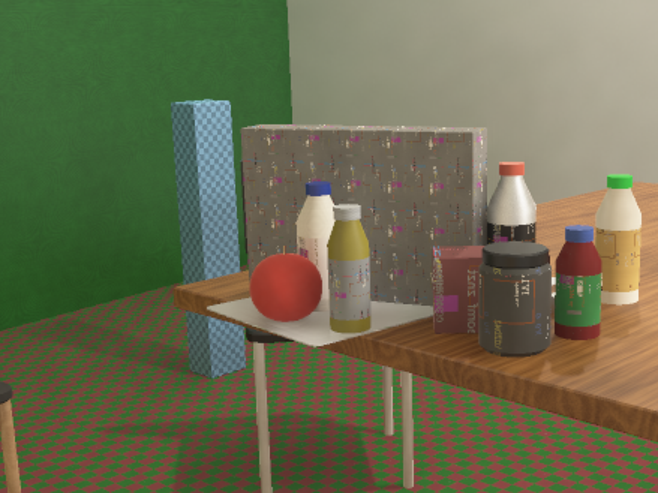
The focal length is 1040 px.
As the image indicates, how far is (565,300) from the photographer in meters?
1.091

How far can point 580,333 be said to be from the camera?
1.091 m

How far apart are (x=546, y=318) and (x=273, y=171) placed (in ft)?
1.379

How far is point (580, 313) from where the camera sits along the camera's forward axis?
1.087 meters

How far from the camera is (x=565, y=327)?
3.598 feet

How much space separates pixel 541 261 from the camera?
3.377ft

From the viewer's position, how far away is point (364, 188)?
1251 millimetres

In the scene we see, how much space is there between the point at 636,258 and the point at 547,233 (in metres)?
0.447

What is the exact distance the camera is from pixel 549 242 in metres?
1.596

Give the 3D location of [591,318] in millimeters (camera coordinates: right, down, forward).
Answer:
(278, 76, 1090)

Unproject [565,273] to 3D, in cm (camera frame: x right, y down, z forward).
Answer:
(24.9, 2.8, 108.6)

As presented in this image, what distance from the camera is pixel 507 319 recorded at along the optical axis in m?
1.032

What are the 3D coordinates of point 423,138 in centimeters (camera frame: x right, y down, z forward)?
(10.9, -12.4, 120.7)

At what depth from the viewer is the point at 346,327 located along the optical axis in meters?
1.145
